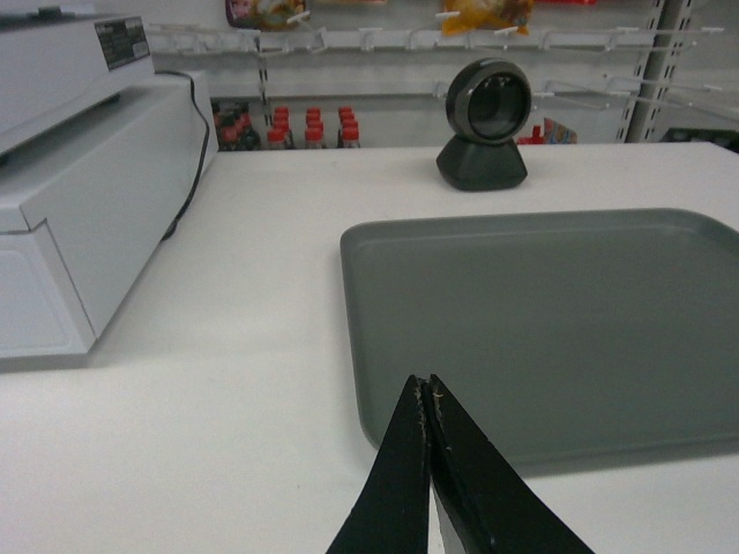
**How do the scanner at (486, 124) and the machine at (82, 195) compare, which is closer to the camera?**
the machine

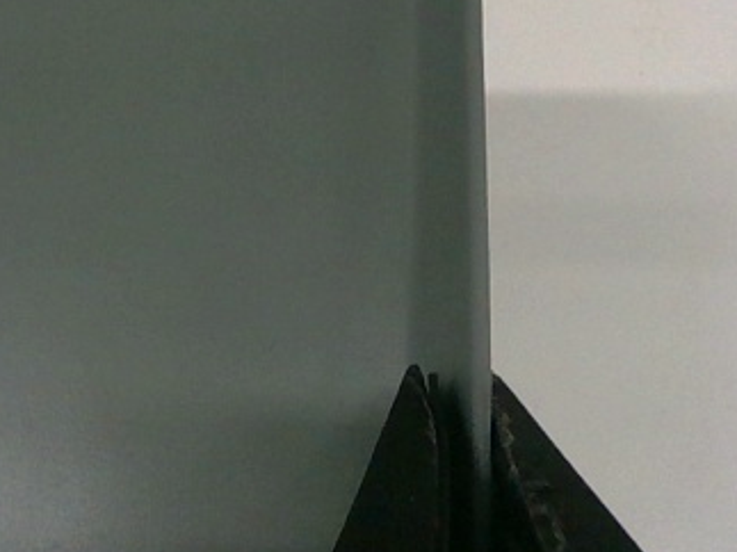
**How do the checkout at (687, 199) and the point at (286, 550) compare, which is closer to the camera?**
the point at (286, 550)

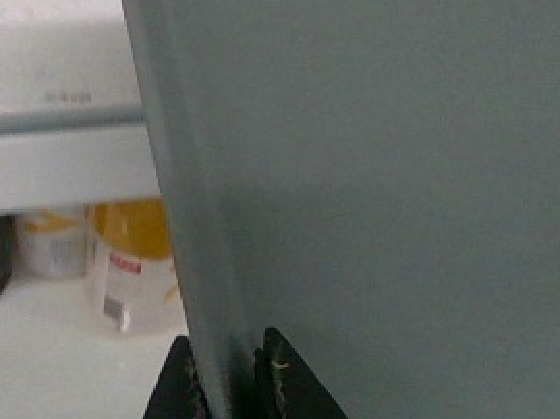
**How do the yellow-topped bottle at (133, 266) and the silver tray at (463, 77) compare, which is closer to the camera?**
the silver tray

